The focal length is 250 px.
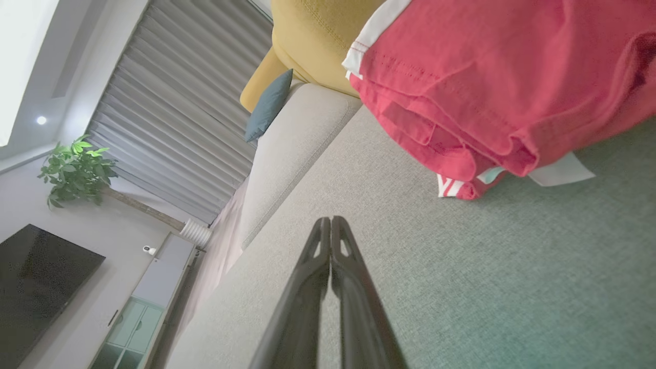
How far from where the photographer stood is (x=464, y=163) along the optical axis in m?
0.142

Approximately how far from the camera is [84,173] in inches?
111.88

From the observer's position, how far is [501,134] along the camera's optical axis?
4.84 inches

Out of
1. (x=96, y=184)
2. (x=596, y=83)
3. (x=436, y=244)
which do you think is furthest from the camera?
(x=96, y=184)

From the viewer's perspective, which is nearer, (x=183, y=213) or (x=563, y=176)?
(x=563, y=176)

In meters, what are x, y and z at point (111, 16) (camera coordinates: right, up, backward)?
(-2.550, 2.230, -2.810)

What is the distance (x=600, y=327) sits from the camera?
99mm

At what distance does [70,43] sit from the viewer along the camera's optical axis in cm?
261.0

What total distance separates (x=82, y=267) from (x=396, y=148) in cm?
323.0

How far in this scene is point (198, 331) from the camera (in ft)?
1.501

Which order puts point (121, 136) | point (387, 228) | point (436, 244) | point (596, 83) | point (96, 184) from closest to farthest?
point (596, 83) < point (436, 244) < point (387, 228) < point (96, 184) < point (121, 136)

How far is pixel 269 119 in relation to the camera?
1.640 metres

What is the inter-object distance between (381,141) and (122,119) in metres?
4.302

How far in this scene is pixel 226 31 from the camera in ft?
10.277

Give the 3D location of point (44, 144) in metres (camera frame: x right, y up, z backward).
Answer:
(-3.747, 0.798, -3.146)

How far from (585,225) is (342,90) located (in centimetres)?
79.6

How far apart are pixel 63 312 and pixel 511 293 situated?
3.104 metres

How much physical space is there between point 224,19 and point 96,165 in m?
2.342

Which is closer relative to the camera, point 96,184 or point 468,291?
point 468,291

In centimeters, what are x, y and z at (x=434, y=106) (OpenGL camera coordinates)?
(5.9, 5.5, -13.9)

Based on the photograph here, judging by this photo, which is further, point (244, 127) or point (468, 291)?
point (244, 127)

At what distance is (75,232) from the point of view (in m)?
2.580

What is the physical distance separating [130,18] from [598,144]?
4296 mm
